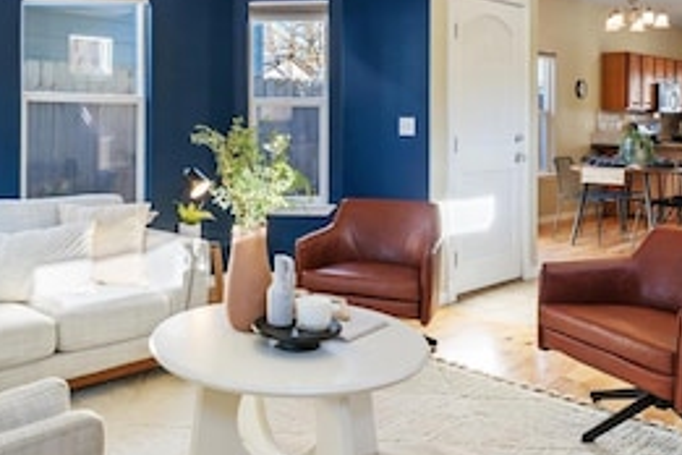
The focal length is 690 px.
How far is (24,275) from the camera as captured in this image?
300 centimetres

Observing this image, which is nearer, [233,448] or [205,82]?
[233,448]

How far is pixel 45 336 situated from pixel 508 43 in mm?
3905

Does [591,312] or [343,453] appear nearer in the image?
[343,453]

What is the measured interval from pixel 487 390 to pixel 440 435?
56 cm

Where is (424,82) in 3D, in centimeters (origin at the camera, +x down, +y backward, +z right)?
(-98, -463, 52)

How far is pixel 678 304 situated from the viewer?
128 inches

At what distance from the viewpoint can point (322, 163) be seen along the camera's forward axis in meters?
5.17

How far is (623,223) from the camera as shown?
8.10 m

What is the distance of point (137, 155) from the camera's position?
4531 millimetres

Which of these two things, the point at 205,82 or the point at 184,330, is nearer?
the point at 184,330

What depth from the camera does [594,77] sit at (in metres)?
9.61

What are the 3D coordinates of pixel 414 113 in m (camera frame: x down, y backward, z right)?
(-0.79, -4.72, 0.45)

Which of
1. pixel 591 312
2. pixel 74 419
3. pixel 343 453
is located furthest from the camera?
pixel 591 312

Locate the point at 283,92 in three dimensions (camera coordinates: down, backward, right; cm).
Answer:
(-103, -510, -46)

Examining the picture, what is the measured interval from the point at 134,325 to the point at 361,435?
1.14 metres

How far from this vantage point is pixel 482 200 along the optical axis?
17.0 ft

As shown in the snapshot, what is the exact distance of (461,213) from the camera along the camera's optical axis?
4.99m

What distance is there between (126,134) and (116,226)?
139 centimetres

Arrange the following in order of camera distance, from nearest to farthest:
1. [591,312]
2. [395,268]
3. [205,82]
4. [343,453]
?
[343,453], [591,312], [395,268], [205,82]

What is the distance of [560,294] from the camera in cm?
326

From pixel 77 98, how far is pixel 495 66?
117 inches

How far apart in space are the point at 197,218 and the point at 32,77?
1344mm
